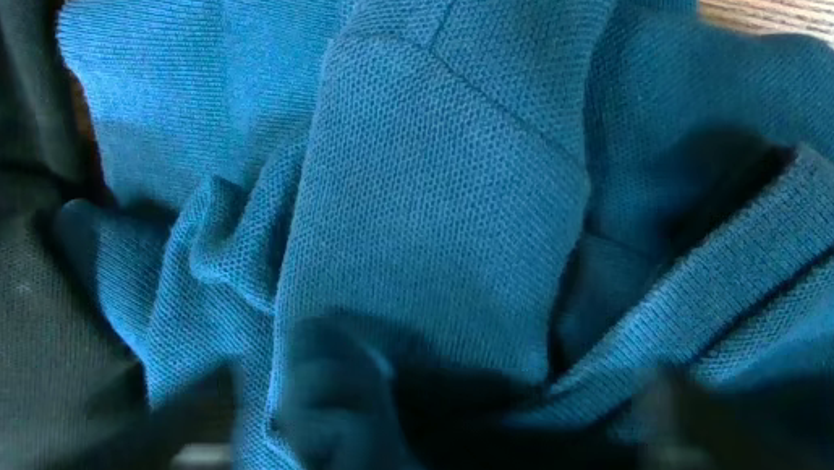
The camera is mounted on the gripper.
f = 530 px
Q: In the wrist view, how should the gripper be shifted to sit in line with the deep-blue garment at (x=441, y=122)? I need it in cm. No need to be exact. Reply in plain English.
A: Translate 0 centimetres left and 4 centimetres up.
Q: How far is the black garment at (x=34, y=370) displaced sideways from the gripper fingers? I need it in cm. No need to be exact. Reply in plain English.
A: It's 10 centimetres left.
Q: By how much should the gripper move forward to bring its tips level with the black garment at (x=34, y=370)? I need it in cm. No need to be exact. Reply in plain English.
A: Roughly 2 centimetres.
Q: Guess how far the deep-blue garment at (x=441, y=122) is from the lens. I need it in cm. No need to be exact. Reply in plain English.
A: 9 centimetres from the camera.
